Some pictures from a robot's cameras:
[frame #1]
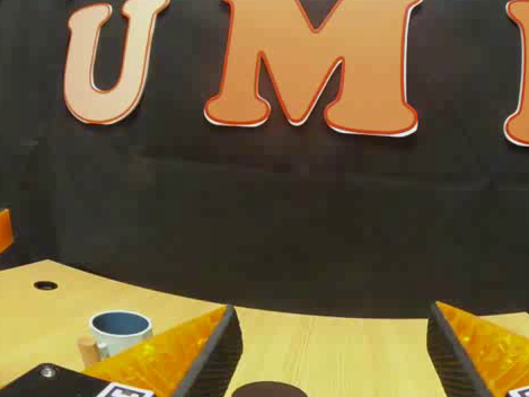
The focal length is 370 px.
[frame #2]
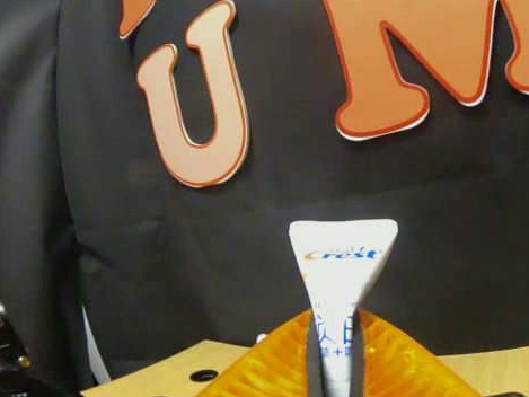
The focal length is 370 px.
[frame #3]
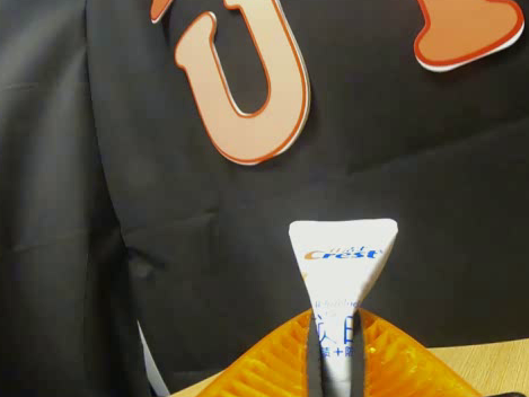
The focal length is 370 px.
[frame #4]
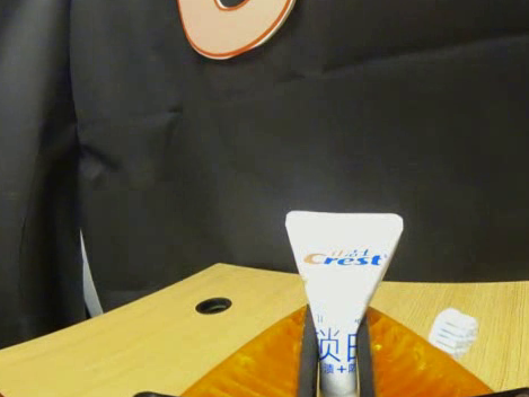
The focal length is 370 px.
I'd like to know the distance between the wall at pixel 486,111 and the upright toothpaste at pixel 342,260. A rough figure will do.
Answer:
Close to 11 inches.
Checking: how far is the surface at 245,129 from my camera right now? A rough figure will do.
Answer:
Its depth is about 21 inches.
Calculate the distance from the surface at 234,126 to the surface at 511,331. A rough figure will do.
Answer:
Around 19 inches.
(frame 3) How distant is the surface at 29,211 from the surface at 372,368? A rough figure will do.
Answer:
~33 inches
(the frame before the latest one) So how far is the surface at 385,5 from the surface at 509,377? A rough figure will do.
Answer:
Around 21 inches.
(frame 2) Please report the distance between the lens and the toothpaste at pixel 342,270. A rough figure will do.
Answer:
Somewhere near 6 inches.
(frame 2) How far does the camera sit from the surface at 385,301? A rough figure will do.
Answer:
Looks like 19 inches.
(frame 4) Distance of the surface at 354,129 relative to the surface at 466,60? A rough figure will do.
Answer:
Straight line: 6 inches.
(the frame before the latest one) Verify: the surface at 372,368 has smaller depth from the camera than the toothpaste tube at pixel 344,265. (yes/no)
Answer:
Yes.
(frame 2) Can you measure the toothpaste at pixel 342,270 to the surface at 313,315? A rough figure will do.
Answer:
About 1 inch, straight-line.
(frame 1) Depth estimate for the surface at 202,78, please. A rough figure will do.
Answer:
It's roughly 24 inches from the lens.
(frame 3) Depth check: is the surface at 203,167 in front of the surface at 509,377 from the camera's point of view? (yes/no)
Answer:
No.
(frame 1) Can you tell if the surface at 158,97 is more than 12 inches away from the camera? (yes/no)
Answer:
Yes.
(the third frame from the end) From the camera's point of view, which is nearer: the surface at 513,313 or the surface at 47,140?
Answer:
The surface at 513,313 sits closer.
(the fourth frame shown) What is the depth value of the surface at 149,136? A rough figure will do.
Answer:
Looks like 24 inches.
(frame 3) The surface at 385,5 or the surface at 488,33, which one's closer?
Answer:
The surface at 488,33, it seems.
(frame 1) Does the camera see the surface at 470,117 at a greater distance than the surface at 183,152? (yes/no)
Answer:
No.
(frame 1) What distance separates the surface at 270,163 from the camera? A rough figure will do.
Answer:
It's 23 inches away.
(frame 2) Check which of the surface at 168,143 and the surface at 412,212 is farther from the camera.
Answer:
That would be the surface at 168,143.
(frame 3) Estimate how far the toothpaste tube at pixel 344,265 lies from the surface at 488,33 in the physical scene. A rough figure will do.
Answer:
roughly 12 inches
